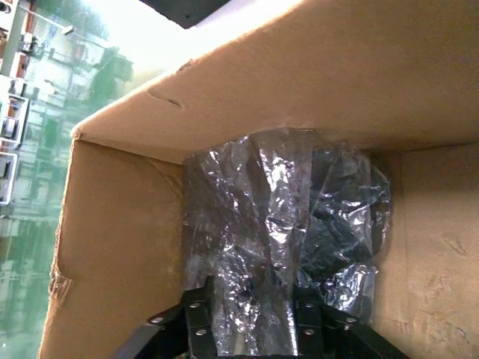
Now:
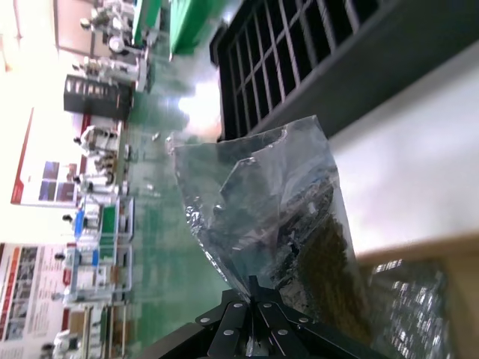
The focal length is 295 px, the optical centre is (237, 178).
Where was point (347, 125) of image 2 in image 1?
out of view
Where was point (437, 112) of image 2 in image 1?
out of view
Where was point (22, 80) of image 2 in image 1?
out of view
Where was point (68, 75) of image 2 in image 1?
out of view
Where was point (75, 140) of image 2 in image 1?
out of view
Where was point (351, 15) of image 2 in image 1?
out of view
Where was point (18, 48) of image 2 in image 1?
out of view
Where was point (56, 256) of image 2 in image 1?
out of view
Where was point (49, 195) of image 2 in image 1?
out of view
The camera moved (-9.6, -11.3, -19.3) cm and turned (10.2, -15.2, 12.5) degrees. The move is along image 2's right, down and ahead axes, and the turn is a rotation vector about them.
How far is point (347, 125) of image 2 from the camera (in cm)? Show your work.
Same point in image 1: out of view, so can't triangulate
Depth by eye ≈ 51.8 cm
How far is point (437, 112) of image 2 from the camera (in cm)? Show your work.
Same point in image 1: out of view, so can't triangulate
Depth by eye ≈ 39.1 cm
